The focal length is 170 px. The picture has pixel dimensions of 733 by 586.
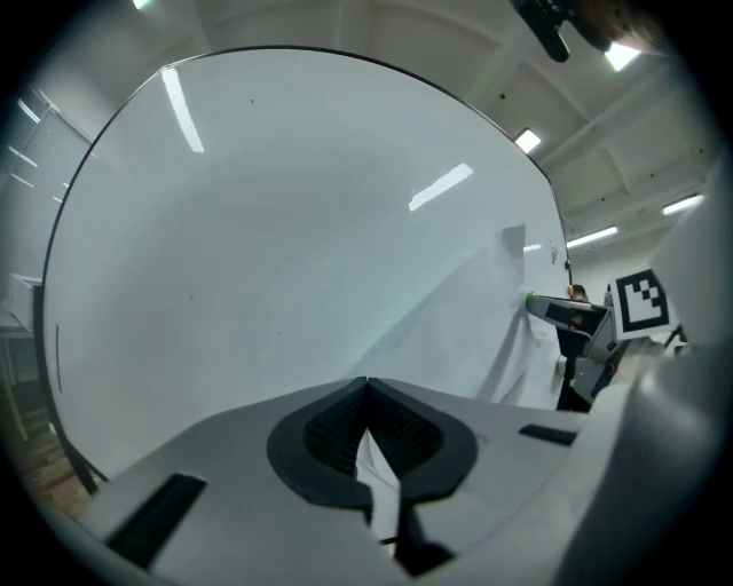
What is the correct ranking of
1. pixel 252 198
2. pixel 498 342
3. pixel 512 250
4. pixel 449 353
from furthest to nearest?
pixel 512 250, pixel 498 342, pixel 449 353, pixel 252 198

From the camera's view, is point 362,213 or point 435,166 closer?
point 362,213

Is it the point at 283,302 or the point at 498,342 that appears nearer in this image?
the point at 283,302

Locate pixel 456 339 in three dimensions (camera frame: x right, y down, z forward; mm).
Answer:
(97, 50, 171)

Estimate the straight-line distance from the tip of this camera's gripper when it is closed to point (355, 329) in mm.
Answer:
44

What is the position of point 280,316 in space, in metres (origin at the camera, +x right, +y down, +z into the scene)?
(-0.068, 0.019, 0.127)

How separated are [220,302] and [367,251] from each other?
13.1cm

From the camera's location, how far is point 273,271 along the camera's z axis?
5.05 inches

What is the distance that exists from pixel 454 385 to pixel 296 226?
0.742ft

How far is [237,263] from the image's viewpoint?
0.395ft

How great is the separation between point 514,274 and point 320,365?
0.286m

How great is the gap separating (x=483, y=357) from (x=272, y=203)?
0.282 meters

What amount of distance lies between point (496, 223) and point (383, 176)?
7.20 inches

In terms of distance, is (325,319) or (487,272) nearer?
(325,319)

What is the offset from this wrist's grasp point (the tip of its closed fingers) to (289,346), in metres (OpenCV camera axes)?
(-0.069, -0.011, 0.018)

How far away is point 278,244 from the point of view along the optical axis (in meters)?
0.131

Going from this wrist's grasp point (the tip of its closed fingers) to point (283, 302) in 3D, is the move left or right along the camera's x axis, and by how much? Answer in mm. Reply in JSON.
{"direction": "left", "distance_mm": 73}

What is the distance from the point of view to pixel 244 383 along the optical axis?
0.376 ft

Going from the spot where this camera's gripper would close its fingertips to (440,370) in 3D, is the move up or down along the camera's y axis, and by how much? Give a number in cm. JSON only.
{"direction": "down", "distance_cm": 2.7}

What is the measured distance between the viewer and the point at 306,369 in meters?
0.130

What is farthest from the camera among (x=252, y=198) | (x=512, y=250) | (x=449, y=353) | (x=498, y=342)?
(x=512, y=250)

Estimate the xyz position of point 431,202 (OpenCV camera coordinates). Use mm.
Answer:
(74, -104, 177)

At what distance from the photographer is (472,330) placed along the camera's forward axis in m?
0.179

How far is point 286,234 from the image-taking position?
0.436ft

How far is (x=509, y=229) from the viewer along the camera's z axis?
8.72 inches

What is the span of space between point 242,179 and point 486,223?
0.961 feet

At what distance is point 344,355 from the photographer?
0.139 metres
